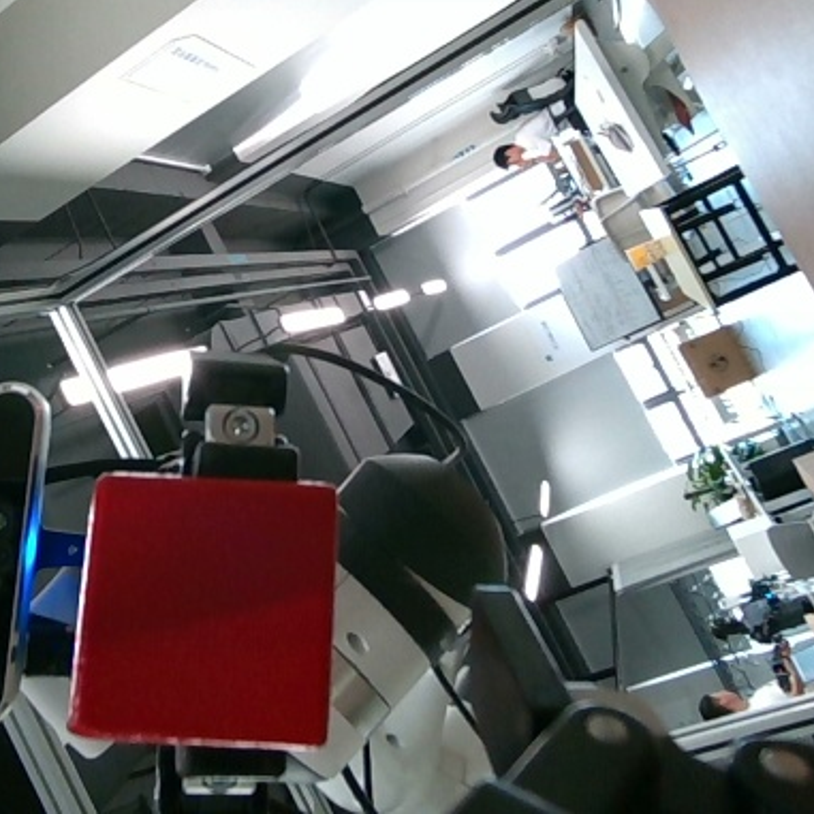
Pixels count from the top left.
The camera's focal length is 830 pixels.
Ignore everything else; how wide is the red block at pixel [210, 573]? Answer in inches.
2.1 inches
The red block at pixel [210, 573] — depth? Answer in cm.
17.5 centimetres
